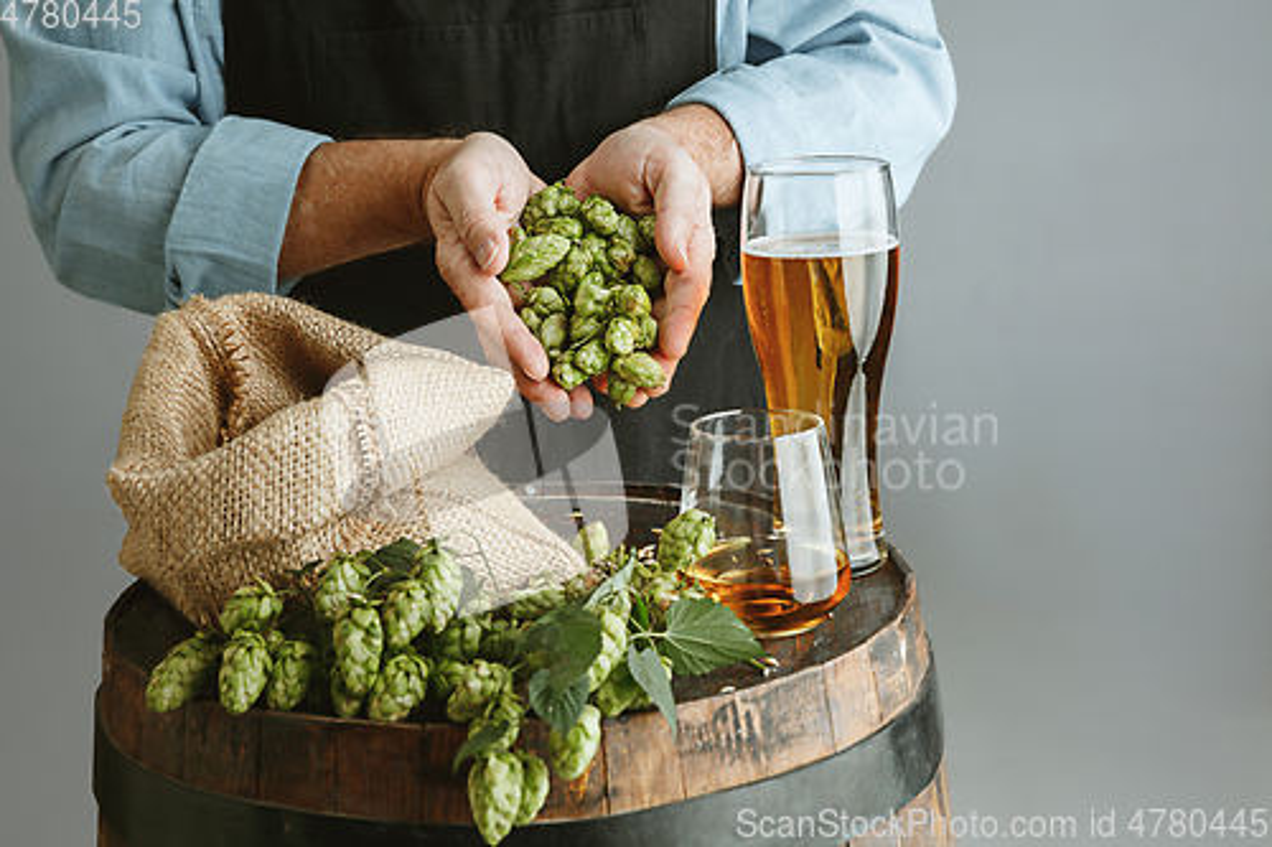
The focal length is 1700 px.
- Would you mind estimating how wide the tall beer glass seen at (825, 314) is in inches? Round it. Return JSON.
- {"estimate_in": 4}
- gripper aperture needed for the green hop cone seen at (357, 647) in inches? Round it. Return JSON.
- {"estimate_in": 1}
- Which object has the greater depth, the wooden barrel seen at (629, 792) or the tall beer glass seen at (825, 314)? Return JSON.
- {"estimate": "tall beer glass"}
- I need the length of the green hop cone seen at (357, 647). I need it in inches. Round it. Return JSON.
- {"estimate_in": 2}
